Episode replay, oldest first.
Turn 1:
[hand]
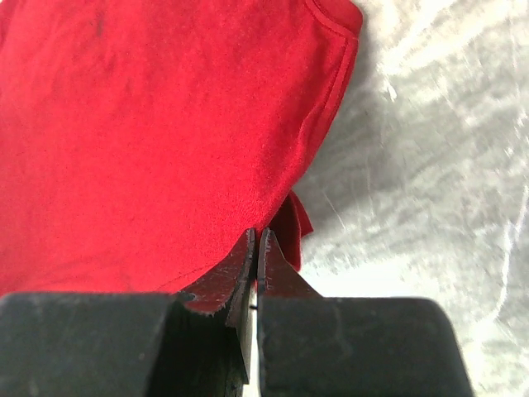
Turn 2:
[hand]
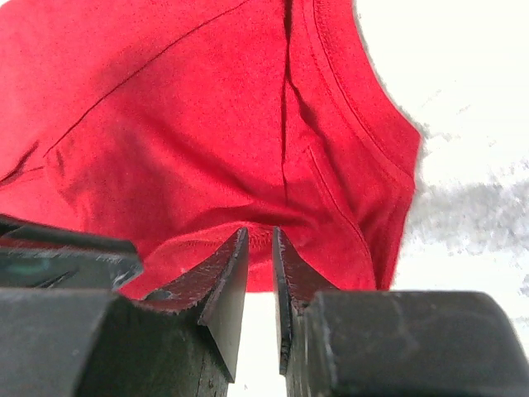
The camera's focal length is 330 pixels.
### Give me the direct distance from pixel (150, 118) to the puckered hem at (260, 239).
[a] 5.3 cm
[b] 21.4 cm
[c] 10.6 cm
[c]

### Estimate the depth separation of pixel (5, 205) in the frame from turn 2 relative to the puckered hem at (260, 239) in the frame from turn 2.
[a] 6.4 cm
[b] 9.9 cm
[b]

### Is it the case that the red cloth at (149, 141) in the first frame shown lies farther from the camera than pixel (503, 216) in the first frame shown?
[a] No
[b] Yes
[b]

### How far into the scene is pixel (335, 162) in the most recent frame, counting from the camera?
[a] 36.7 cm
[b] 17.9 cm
[b]

